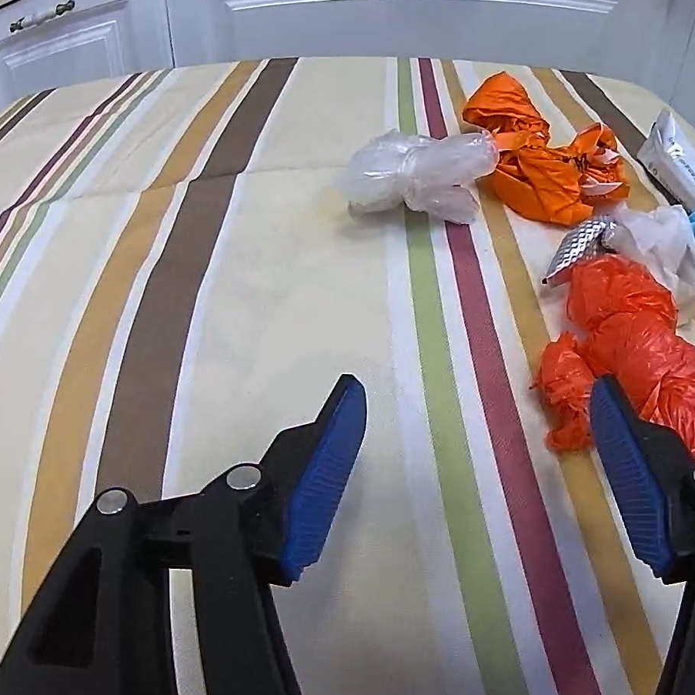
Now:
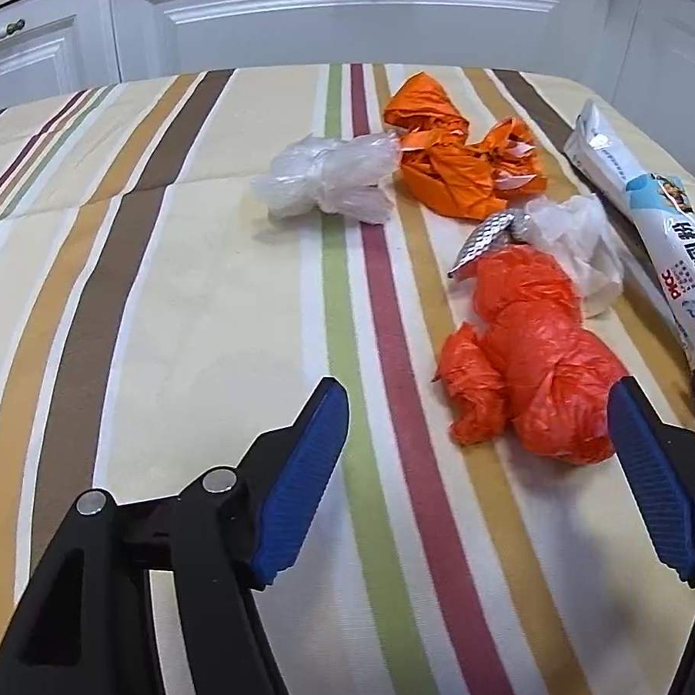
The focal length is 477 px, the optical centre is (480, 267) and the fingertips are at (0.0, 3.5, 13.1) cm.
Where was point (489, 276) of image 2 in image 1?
[589, 285]
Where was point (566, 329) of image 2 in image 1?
[671, 342]
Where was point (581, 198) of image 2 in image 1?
[668, 209]
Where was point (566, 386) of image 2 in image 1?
[673, 398]
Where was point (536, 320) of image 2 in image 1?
[645, 332]
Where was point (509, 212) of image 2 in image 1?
[600, 220]
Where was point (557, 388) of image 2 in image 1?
[664, 399]
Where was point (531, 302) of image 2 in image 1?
[635, 313]
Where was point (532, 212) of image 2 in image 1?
[627, 222]
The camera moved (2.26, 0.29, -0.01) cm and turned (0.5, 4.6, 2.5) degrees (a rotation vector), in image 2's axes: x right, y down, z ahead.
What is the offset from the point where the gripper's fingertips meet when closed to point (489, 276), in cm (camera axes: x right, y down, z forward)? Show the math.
Same point in image 1: (589, 285)
Lens distortion: small
Corrected for the turn = (589, 285) rotated by (-0.5, -4.6, -2.5) degrees = (550, 285)
Parallax in x = 550 - 489 = 61 px
Pixels from centre = 550 - 480 = 70 px
Depth = (focal length * move right - pixels from centre * move ahead) / parallax = (477 * 2.26 - 70 * (-0.01)) / 61 = (1078.02 - (-0.7)) / 61 = 1078.72 / 61 = 17.7 cm
Right of the camera = (x - centre x) * depth / focal length = (489 - 480) * 17.7 / 477 = 0.3 cm
Down from the camera = (y - centre y) * depth / focal length = (276 - 267) * 17.7 / 477 = 0.3 cm
Offset = (right, down, depth) - fingertips = (0.3, 0.3, 17.7) - (0.0, 3.5, 13.1) = (0.3, -3.2, 4.6) cm
Between the fingers? no
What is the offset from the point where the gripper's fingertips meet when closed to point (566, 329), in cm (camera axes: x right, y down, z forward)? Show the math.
Same point in image 1: (671, 342)
Lens distortion: too large to triangulate
Estimated depth: about 14.1 cm
Right of the camera = (x - centre x) * depth / focal length = (566 - 480) * 14.1 / 477 = 2.5 cm
Down from the camera = (y - centre y) * depth / focal length = (329 - 267) * 14.1 / 477 = 1.8 cm
Offset = (right, down, depth) - fingertips = (2.5, 1.8, 14.1) - (0.0, 3.5, 13.1) = (2.5, -1.7, 1.0) cm
Between the fingers? maybe
